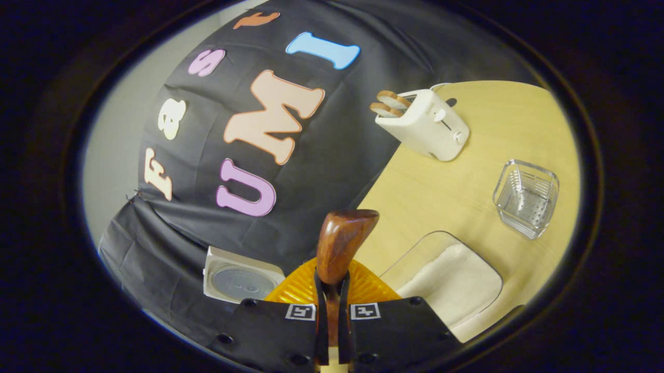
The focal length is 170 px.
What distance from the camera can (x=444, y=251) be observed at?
0.243m

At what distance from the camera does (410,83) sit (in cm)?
50.7

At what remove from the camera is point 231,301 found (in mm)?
313

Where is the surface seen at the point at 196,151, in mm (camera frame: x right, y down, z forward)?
(-628, -209, 568)

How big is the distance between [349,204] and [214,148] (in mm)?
674

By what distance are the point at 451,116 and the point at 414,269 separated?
0.382 m

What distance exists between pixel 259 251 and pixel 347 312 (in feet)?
2.842

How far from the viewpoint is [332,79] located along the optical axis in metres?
0.513

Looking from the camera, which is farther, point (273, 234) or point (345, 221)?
point (273, 234)

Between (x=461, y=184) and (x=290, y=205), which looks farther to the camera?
(x=290, y=205)

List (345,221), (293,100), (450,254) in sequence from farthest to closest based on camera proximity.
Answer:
(293,100) → (450,254) → (345,221)

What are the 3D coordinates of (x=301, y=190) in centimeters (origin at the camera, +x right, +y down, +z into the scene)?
(-12.6, 0.0, 69.4)

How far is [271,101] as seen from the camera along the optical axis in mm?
533

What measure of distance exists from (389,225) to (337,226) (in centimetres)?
38.7

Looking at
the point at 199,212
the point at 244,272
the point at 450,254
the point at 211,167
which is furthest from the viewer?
the point at 199,212

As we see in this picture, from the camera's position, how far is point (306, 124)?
58.8 centimetres

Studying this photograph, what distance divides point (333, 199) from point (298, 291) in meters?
0.641

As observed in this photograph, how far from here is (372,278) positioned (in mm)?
98

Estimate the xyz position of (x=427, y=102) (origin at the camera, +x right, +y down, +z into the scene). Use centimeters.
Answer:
(19.9, -20.7, 25.9)

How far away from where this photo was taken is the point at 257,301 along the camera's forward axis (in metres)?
0.061

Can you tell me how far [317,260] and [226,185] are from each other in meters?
0.732

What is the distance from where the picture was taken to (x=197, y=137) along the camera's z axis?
54.3 centimetres

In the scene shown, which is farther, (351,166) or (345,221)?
(351,166)
